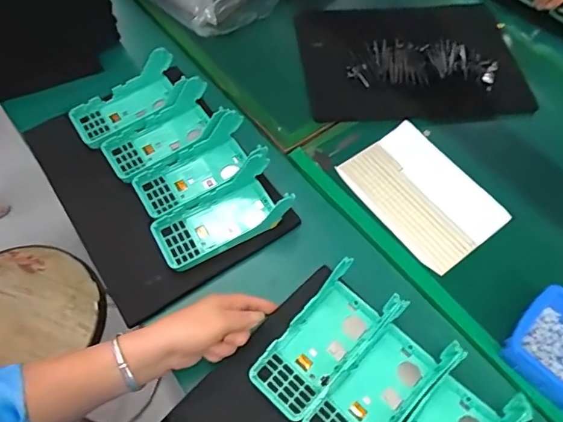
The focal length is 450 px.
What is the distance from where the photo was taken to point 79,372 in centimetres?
43.7

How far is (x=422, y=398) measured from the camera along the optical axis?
1.564 feet

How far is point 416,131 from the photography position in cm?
66.5

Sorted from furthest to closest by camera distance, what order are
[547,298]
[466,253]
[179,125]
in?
[179,125], [466,253], [547,298]

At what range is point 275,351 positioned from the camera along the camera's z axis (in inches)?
19.92

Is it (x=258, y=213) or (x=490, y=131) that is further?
(x=490, y=131)

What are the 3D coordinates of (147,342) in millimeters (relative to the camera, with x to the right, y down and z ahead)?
(-133, 131, 451)

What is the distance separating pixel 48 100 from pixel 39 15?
0.417 ft

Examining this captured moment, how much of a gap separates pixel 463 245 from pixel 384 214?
0.106 m

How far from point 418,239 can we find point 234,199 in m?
0.247

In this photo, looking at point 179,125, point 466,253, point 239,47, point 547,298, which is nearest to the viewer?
point 547,298

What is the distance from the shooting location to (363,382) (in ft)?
1.620

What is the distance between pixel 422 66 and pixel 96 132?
508 mm

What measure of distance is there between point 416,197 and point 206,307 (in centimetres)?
32.3

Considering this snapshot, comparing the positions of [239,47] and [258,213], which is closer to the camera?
[258,213]

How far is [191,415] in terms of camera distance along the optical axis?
0.483 m

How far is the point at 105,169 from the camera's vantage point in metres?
0.666

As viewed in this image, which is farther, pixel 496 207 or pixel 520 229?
pixel 496 207

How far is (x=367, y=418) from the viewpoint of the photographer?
47.6cm

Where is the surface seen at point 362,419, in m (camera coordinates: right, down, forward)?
(0.085, 0.219, 0.475)

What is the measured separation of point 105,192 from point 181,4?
364 mm

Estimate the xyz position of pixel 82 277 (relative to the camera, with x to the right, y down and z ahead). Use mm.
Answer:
(-366, 122, 832)

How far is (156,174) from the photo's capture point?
0.622m
